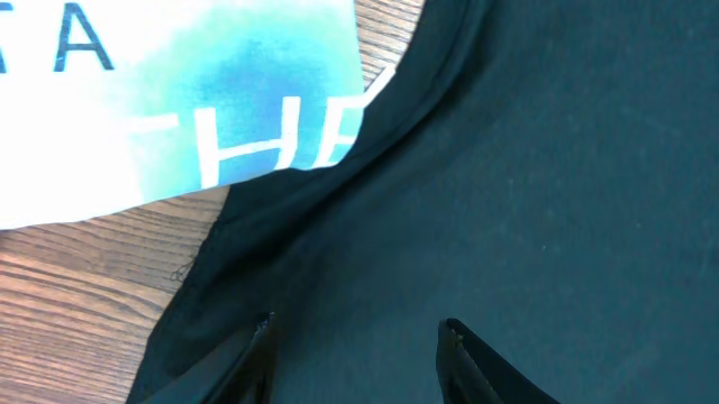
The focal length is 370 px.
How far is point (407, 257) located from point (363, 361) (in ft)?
0.216

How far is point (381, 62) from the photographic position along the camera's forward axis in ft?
0.584

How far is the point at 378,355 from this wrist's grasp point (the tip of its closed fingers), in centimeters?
12.4

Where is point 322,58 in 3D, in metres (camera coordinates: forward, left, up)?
(0.113, 0.012, 0.045)

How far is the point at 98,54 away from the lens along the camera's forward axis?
0.083m

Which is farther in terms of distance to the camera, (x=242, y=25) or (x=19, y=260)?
(x=19, y=260)

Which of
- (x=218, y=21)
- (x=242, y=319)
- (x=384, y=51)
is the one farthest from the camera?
(x=242, y=319)

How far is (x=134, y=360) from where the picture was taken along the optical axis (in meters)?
0.196

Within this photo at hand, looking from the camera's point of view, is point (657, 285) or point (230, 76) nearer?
point (230, 76)

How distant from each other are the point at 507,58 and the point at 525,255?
4.13 inches

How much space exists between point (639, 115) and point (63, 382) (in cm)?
34.0

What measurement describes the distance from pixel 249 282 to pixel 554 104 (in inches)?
7.27

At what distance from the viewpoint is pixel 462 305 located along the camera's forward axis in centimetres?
20.5

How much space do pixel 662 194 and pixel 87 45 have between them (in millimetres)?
260

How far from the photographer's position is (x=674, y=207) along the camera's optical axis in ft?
0.662

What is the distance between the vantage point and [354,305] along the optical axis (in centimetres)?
20.1

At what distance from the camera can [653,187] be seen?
199 millimetres

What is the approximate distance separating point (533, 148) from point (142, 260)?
21.2 centimetres

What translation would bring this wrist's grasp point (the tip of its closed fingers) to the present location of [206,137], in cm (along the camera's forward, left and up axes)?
(0.9, 4.3, 5.2)

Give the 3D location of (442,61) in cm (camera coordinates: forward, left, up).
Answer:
(18.0, -4.0, 7.0)

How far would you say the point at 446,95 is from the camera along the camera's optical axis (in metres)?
0.184

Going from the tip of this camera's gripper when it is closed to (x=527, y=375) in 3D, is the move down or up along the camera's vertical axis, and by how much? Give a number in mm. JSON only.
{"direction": "down", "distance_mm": 69}

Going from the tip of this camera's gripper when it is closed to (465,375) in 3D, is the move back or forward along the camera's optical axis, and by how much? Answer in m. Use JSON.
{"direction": "back", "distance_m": 0.024}

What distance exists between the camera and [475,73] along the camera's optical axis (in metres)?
0.183

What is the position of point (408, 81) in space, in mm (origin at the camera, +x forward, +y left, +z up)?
(181, -24, 60)

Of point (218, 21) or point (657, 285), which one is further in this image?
point (657, 285)

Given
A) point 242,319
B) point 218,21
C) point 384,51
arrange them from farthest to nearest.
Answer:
point 242,319 → point 384,51 → point 218,21
